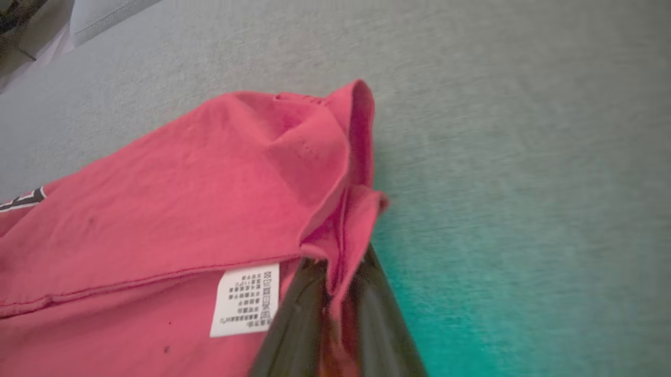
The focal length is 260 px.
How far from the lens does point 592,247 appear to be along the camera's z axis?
0.093 m

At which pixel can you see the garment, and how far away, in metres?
(183,210), 0.134 metres

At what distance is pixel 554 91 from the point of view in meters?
0.113

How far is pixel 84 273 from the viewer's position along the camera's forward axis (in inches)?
5.18

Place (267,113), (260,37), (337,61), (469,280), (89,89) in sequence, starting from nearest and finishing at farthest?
1. (469,280)
2. (267,113)
3. (337,61)
4. (260,37)
5. (89,89)

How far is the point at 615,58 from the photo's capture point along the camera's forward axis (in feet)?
0.362

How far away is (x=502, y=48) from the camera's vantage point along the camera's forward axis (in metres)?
0.126

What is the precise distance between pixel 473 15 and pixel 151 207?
0.204 meters

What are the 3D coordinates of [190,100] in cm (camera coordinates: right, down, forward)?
(-9.6, -7.2, 16.8)

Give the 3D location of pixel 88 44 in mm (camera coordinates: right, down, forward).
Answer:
(-276, -184, 271)

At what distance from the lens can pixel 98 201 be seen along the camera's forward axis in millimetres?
146

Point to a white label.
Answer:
(243, 306)

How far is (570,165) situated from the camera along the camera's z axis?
0.103 meters

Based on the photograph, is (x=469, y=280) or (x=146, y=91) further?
(x=146, y=91)

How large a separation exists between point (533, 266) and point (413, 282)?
4.5 centimetres

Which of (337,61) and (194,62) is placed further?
(194,62)

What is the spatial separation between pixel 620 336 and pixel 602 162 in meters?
0.066

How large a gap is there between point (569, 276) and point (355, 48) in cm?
15.0

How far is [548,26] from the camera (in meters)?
0.124
